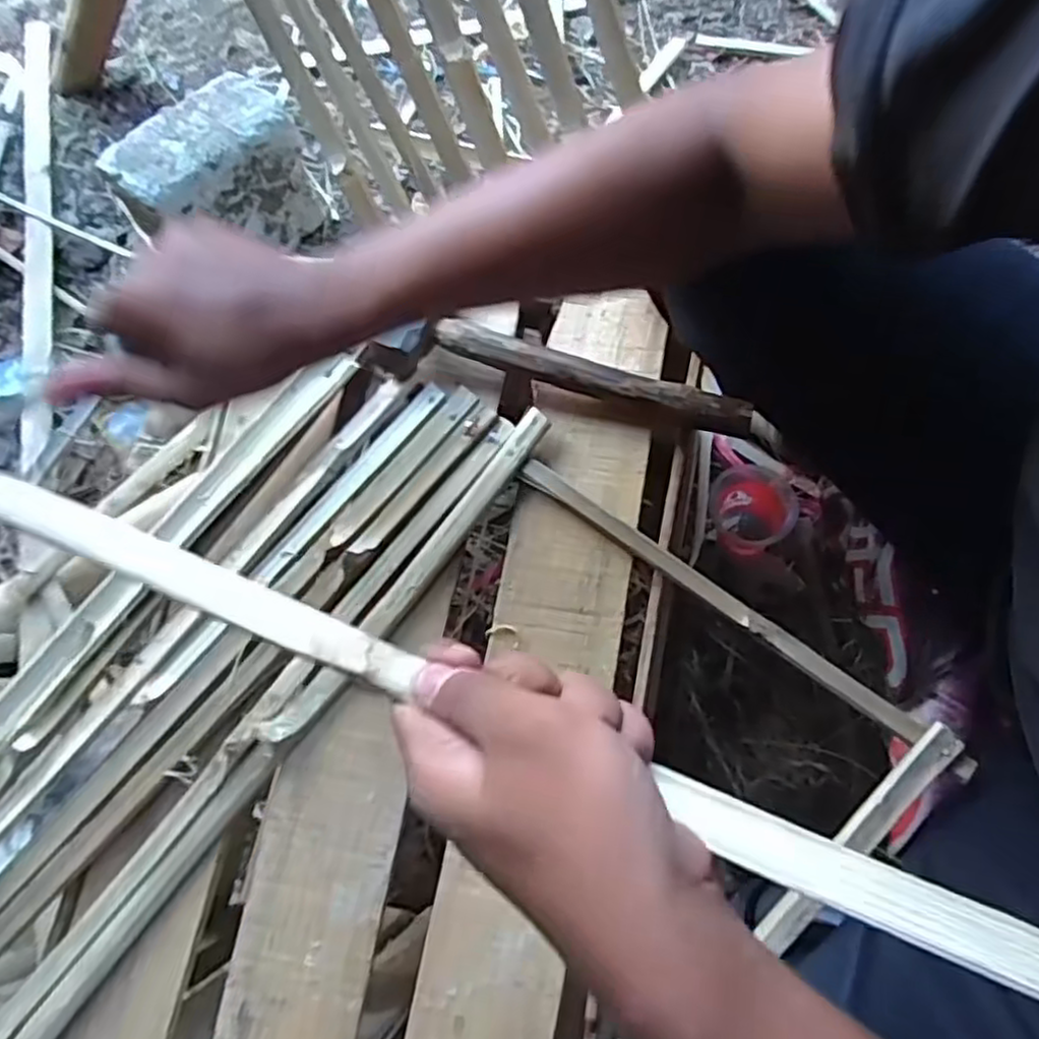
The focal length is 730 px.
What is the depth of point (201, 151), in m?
0.836
